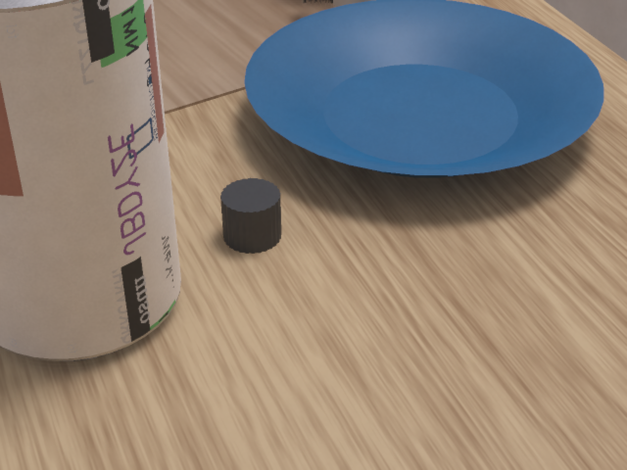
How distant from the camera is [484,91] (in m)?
0.450

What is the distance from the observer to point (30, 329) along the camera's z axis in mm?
317

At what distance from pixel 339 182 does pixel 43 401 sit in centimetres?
14.2

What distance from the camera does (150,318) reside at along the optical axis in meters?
0.331

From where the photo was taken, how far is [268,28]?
0.502 m

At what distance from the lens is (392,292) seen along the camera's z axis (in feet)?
1.164

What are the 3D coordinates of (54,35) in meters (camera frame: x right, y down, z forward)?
(-0.063, -0.048, 0.262)

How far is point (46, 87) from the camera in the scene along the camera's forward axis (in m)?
0.269

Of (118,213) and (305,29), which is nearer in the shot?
(118,213)

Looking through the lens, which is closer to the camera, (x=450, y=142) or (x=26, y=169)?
(x=26, y=169)

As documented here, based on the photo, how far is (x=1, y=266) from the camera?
0.305 metres

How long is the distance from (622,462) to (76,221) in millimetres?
163

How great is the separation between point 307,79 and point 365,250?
10.4cm

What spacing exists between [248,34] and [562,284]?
0.686 ft

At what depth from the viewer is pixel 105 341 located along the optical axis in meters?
0.323

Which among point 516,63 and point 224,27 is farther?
point 224,27

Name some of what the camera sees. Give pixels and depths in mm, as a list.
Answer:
- cap (251, 215): 362 mm

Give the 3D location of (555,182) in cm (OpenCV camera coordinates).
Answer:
(9.0, -2.0, 40.5)
